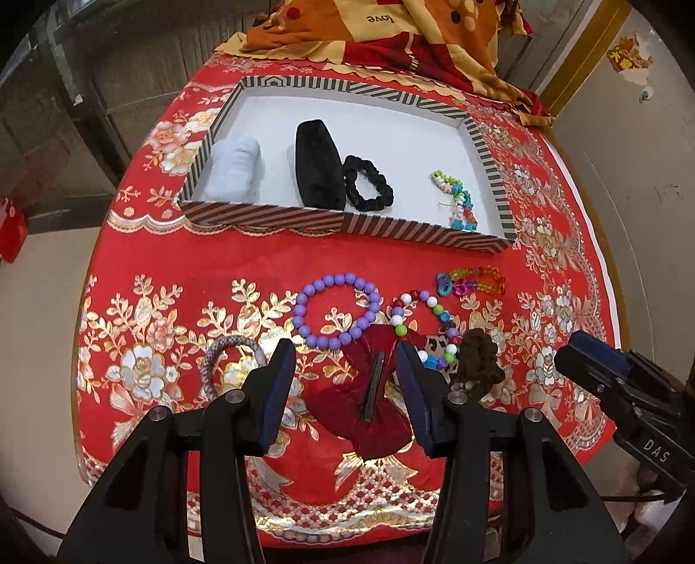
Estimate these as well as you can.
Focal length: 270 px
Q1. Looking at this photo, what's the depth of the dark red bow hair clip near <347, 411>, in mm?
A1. 180 millimetres

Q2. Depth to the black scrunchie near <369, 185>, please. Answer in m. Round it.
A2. 0.26 metres

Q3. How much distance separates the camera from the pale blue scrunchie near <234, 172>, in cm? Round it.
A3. 21 centimetres

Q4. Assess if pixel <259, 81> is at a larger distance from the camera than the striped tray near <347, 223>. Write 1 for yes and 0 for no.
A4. 1

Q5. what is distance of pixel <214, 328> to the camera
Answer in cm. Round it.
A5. 20 centimetres

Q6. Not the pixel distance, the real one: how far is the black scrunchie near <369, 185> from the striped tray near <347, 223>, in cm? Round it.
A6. 7 centimetres

